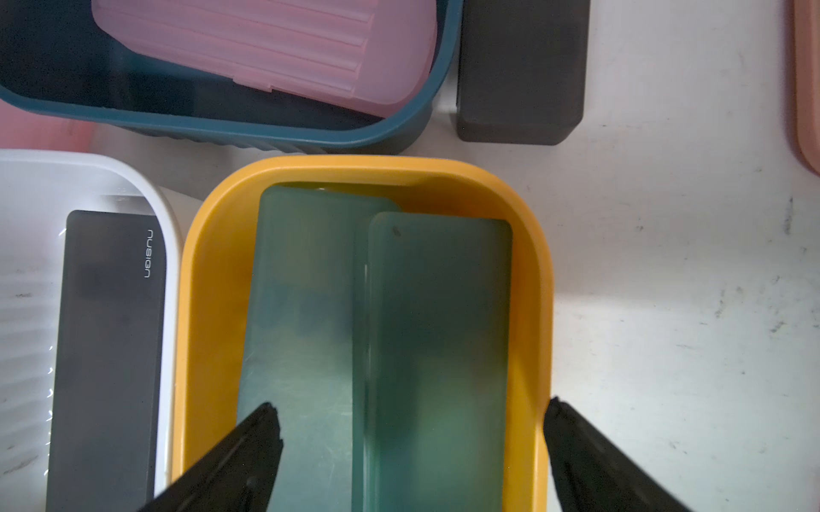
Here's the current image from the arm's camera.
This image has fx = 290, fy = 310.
- After going 11 cm forward, am I still short of the yellow tub at pixel (448, 187)?
- No.
- Give me the fingertip distance to the blue tub at pixel (69, 73). [cm] Tell me briefly.
- 26.5 cm away.
- how much to move the arm left or right and up or down so it lines up with the yellow tub at pixel (448, 187)
[cm] Tell me briefly.
- Jog 1.6 cm to the right and 5.5 cm up.
